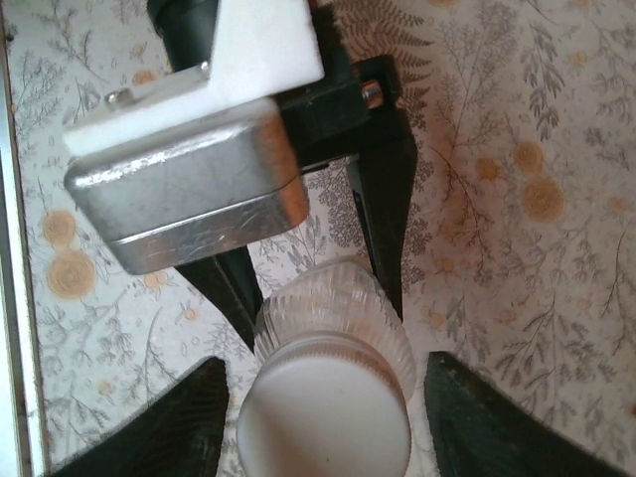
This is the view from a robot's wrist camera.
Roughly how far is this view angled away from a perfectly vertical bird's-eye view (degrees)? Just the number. 6
